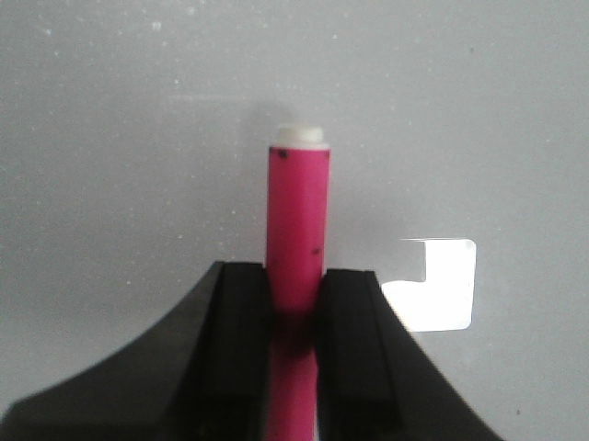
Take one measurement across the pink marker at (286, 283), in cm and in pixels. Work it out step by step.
True span ≈ 1.1 cm
Endpoints: (269, 283), (318, 284)
Span in the image = √((318 − 269)² + (284 − 283)²) = 49 px
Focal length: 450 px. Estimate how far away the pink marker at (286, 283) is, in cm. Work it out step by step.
Distance from the camera = focal length × true span ÷ span in the image = 450 × 1.1 ÷ 49 = 10.1 cm
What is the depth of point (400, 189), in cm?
12.6
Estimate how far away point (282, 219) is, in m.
0.098
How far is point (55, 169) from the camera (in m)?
0.117
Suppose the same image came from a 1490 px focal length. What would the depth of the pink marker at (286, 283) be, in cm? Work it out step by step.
Distance from the camera = focal length × true span ÷ span in the image = 1490 × 1.1 ÷ 49 = 33.4 cm
